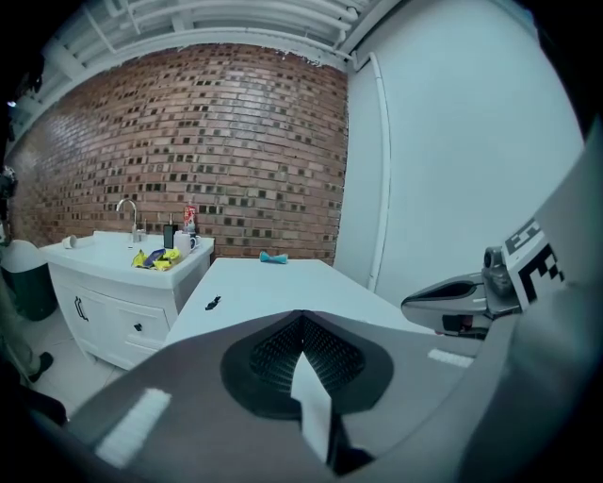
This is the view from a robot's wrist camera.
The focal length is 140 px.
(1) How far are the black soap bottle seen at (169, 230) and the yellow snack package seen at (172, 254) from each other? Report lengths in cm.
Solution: ~30.4 cm
